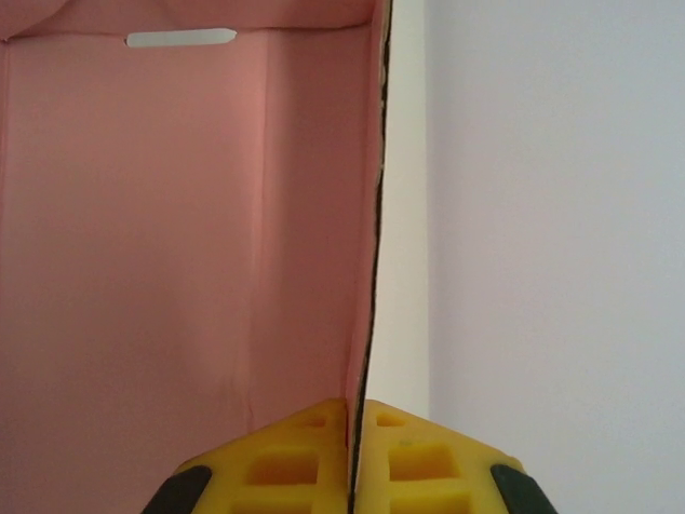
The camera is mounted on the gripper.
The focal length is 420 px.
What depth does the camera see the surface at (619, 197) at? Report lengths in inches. 17 in
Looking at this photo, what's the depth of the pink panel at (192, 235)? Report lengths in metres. 0.17 m
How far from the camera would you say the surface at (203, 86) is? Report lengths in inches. 7 in
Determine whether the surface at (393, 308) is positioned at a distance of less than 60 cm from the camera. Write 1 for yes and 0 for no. 1
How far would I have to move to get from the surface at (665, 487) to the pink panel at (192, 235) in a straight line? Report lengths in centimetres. 58 cm
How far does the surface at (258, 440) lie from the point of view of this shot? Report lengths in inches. 3 in
